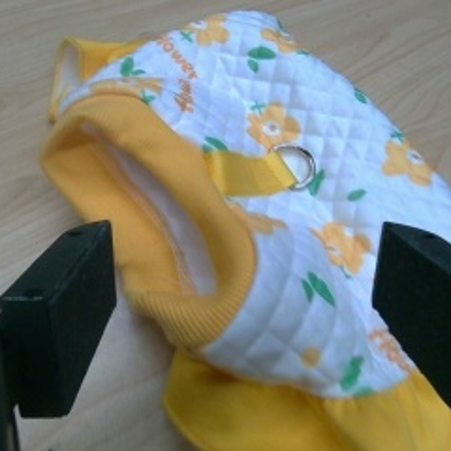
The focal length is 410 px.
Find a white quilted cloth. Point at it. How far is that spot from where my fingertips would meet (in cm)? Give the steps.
Where the fingertips would meet: pixel (241, 252), depth ≈ 11.4 cm
White quilted cloth: pixel (243, 93), depth ≈ 20.8 cm
Forward = object depth − fingertip depth = 20.8 − 11.4 = 9.4 cm
Right of the fingertips ≈ 0.9 cm
Down from the fingertips ≈ -7.5 cm
Total distance = √(forward² + right² + down²) = √(9.4² + 0.9² + (-7.5)²) = 12.1 cm
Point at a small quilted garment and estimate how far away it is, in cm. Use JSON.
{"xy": [222, 145], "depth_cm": 17.4}
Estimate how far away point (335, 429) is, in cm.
13.0
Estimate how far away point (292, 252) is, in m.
0.14
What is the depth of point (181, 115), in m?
0.17
